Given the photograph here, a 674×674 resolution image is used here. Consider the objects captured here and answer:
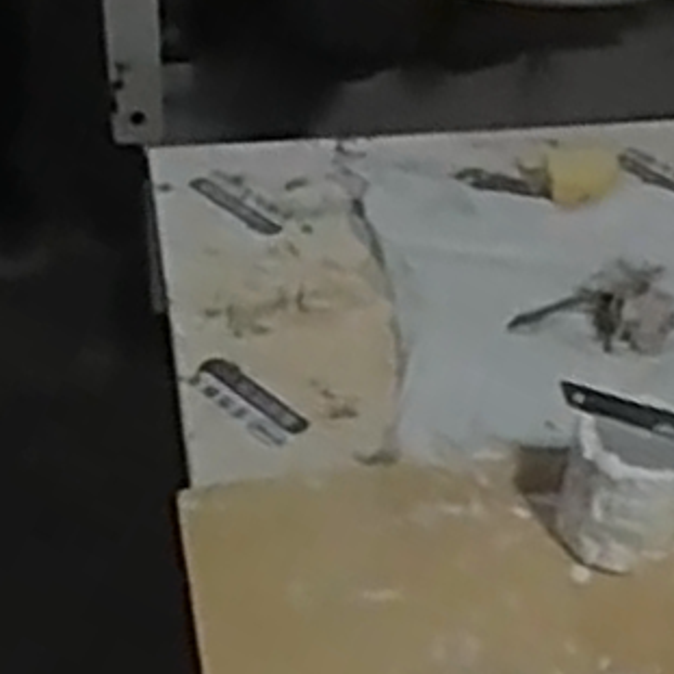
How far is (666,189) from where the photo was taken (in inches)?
40.09

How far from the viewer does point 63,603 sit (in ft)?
7.022

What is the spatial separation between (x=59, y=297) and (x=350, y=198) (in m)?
1.328

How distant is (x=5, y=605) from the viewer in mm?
2085

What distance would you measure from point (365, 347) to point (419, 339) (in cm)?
3.3

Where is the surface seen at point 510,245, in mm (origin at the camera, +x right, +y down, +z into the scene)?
(112, -59, 986)

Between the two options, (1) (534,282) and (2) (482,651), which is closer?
(2) (482,651)

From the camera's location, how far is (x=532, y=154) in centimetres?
108.0

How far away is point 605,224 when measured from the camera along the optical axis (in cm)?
100.3

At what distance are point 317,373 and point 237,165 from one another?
22.2cm

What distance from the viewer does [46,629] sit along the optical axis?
211.2 cm

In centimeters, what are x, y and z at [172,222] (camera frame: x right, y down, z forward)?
(-10.7, -7.5, 100.7)

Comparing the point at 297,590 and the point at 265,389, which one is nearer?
the point at 297,590

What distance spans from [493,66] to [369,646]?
4.552 ft

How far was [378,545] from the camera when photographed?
78.3cm

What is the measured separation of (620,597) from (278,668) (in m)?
0.175

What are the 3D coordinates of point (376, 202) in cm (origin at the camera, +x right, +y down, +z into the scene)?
(2.6, -8.9, 101.6)

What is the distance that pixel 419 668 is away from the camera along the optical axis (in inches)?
28.40

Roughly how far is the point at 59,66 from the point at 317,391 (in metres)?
1.444

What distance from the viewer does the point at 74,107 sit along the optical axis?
7.425 feet

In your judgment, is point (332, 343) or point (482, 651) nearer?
point (482, 651)
